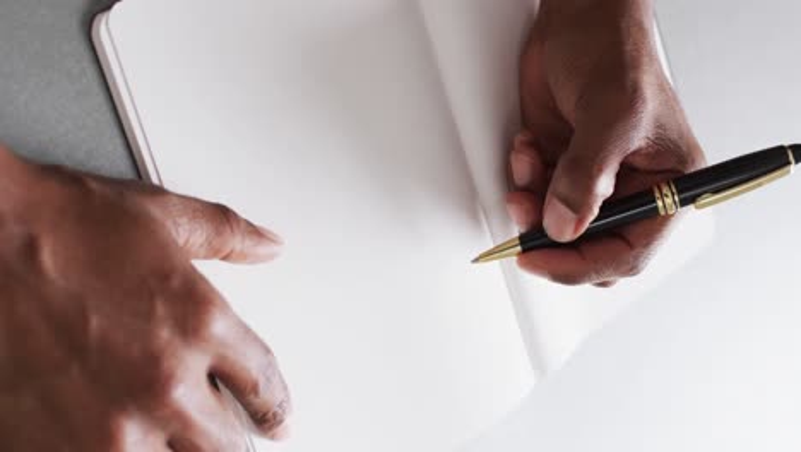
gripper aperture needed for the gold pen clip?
Something like 0.4 cm.
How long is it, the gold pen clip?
Estimated 4.1 cm.
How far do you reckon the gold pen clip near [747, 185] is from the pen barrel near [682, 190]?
Close to 2.8 cm.
